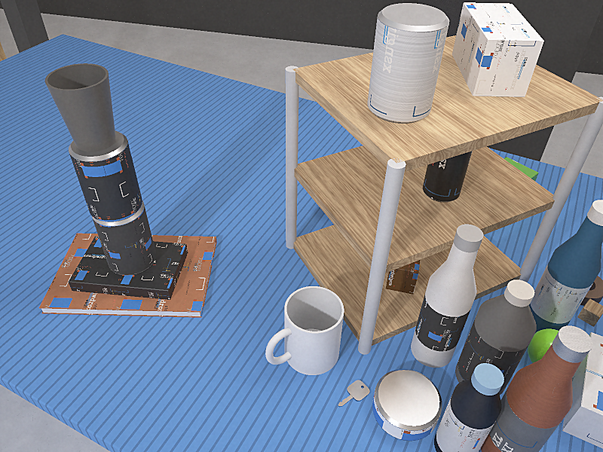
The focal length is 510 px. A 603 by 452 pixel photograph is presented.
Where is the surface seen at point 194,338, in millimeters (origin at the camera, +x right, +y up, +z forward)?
(-156, -165, 746)

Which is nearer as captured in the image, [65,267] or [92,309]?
[92,309]

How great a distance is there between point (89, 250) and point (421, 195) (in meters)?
0.531

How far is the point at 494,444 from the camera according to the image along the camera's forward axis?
1.959 ft

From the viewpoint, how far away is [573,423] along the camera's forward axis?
633 mm

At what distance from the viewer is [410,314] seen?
0.768 metres

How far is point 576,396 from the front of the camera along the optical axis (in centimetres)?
64.1

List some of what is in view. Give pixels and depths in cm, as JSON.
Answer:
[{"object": "can", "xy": [406, 61], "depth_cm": 52.5}, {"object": "box", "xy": [135, 285], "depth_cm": 77.2}, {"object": "bottle", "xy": [570, 273], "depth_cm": 66.8}]

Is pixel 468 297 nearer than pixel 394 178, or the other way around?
pixel 394 178

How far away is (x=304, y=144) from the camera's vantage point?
1134mm

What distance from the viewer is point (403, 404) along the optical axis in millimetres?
636

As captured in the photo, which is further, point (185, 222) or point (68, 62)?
point (68, 62)

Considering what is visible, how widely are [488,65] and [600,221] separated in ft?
0.768

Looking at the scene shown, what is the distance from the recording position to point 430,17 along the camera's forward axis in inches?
20.52

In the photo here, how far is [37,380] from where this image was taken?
691mm

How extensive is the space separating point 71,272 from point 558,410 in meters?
0.707

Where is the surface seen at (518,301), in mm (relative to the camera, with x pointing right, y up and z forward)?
(246, -86, 579)

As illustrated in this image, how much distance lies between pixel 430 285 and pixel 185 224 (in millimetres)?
477
